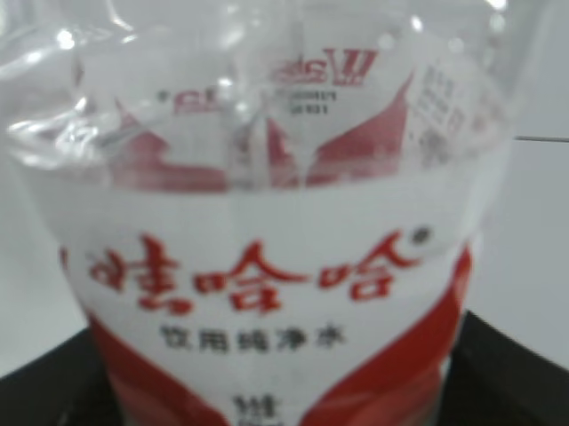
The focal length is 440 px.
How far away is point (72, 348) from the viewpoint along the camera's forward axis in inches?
3.06

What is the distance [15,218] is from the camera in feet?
0.933

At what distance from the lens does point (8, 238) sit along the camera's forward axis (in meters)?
0.280

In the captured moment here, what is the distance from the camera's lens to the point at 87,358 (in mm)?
74

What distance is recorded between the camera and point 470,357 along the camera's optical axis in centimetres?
7.2

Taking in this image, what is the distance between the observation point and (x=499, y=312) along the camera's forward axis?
25.0 cm

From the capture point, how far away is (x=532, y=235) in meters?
0.267

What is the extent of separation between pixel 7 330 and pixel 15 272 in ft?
0.119

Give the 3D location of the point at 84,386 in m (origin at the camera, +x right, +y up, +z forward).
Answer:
(-0.030, -0.028, 0.066)

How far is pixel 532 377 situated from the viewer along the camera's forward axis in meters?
0.065

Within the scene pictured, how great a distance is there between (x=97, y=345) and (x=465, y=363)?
6.3 cm

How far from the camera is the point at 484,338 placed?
7.8 centimetres

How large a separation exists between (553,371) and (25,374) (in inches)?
3.24

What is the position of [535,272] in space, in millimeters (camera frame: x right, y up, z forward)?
(146, -44, 258)

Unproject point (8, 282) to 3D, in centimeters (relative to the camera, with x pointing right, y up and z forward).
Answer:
(-17.5, -5.4, 27.7)

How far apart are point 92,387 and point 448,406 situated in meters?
0.058

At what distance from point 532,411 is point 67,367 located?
69 mm

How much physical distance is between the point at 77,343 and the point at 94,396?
15 millimetres
